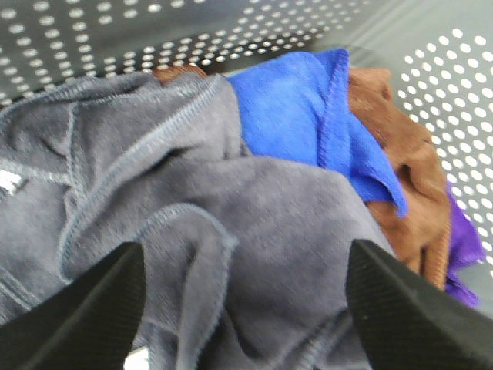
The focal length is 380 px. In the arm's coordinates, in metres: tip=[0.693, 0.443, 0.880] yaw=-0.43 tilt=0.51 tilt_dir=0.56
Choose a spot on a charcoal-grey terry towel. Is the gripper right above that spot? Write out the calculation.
Charcoal-grey terry towel: at (127, 157)
Where the gripper would land: (230, 259)
Gap right in the picture ≈ -0.035 m
Gap up in the picture ≈ 0.038 m
Picture right, in the arm's axes = (cos(yaw), sin(yaw)) = (cos(-0.43), sin(-0.43)) = (0.909, -0.417)
Picture up, in the arm's axes = (-sin(yaw), cos(yaw)) = (0.417, 0.909)
Move = gap right × picture right + gap up × picture up = -0.035 × (0.909, -0.417) + 0.038 × (0.417, 0.909) = (-0.016, 0.049) m
New position = tip + move = (0.693, 0.443) + (-0.016, 0.049) = (0.677, 0.492) m
Length of the move = √((-0.016)² + 0.049²) = 0.052 m
Lined up (within 0.02 m)? 0.052 ≥ 0.02, so no
